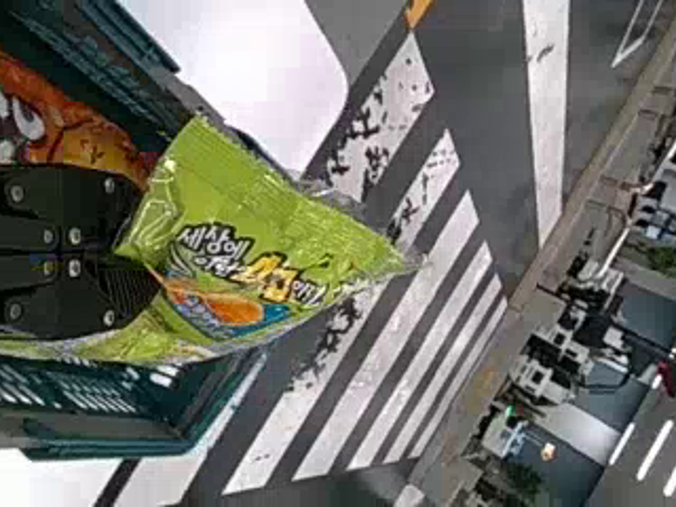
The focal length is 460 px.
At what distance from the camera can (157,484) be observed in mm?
1836

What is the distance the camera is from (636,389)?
11633 millimetres

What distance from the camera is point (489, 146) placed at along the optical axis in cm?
306.6

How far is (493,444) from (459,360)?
3.920m

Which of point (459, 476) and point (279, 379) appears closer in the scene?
point (279, 379)

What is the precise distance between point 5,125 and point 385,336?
2975 mm

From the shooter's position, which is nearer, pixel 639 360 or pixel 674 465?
pixel 639 360

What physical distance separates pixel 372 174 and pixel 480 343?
161.95 inches

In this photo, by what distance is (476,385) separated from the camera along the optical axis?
6323mm

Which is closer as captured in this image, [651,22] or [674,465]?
[651,22]

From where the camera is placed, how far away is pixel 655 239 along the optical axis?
12.093 m

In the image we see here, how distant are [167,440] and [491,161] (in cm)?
321.4

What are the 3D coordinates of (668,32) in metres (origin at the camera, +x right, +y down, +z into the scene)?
(4.268, -2.866, 6.159)

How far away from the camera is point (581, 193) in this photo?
19.435 ft

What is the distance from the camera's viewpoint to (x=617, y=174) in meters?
6.856

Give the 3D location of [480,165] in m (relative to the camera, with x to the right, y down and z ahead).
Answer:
(0.941, -0.584, 3.104)

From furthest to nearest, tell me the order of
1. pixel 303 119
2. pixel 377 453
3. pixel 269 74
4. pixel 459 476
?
pixel 459 476 > pixel 377 453 > pixel 303 119 > pixel 269 74

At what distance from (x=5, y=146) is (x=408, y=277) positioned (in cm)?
281.9

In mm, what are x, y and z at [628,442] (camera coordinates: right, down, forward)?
(6466, 4232, 10601)

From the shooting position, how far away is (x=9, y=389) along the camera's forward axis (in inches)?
9.64

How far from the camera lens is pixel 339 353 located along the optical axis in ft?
8.670

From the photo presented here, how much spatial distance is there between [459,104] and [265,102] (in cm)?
224.2

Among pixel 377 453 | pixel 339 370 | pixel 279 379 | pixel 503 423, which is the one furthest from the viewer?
pixel 503 423
